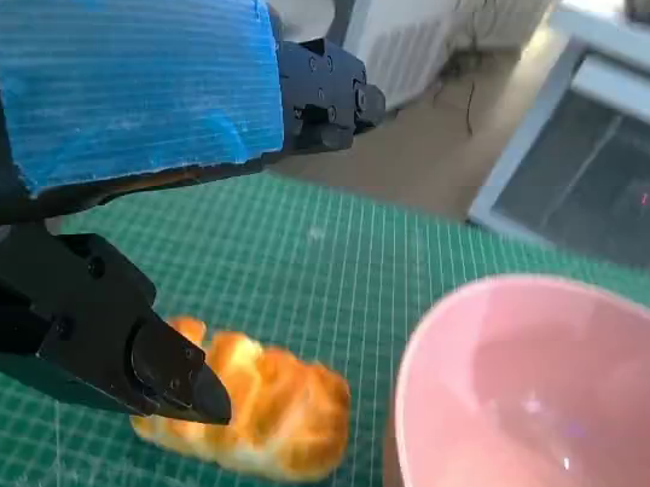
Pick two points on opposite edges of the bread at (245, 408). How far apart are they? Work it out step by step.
Real span ≈ 5.5 cm
Edge pixels: (226, 468), (266, 347)
Apparent span = √((266 − 226)² + (468 − 347)²) = 127 px
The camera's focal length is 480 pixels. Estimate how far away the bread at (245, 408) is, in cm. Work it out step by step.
Depth = focal length × real span / apparent span = 480 × 5.5 / 127 = 20.8 cm
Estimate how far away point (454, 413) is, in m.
0.231
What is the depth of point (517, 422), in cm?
24.4
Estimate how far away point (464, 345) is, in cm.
22.5
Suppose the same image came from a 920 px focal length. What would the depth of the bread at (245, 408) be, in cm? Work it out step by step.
Depth = focal length × real span / apparent span = 920 × 5.5 / 127 = 39.8 cm
